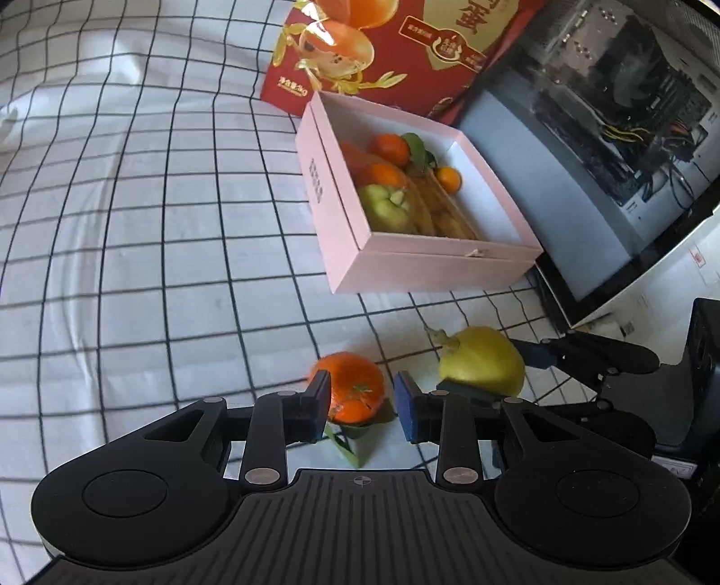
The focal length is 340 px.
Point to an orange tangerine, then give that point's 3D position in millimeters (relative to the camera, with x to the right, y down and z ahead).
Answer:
(356, 389), at (-3, 52, 179)

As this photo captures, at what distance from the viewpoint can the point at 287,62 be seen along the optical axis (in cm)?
31.7

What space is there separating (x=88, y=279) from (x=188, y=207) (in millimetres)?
99

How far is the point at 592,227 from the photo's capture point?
0.293 m

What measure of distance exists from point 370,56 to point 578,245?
30.8 centimetres

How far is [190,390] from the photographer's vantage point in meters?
0.171

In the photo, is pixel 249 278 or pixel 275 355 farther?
pixel 249 278

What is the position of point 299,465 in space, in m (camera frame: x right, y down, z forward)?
(-0.035, 0.098, 0.174)

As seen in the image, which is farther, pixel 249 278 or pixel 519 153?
pixel 519 153

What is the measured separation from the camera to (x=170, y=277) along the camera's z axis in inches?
7.94

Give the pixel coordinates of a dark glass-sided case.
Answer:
[584, 135]

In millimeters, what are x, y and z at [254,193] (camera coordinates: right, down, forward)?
(-92, -88, 273)

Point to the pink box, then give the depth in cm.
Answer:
(427, 266), 25.0 cm

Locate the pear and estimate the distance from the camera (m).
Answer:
(483, 360), 0.201 m

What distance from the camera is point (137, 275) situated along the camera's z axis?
19.1cm

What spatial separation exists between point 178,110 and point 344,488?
0.398 meters

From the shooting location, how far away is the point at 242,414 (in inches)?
3.51

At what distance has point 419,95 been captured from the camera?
0.347 m

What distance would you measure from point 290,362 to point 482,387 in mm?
123

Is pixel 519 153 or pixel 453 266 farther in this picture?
pixel 519 153

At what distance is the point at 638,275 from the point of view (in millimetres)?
245
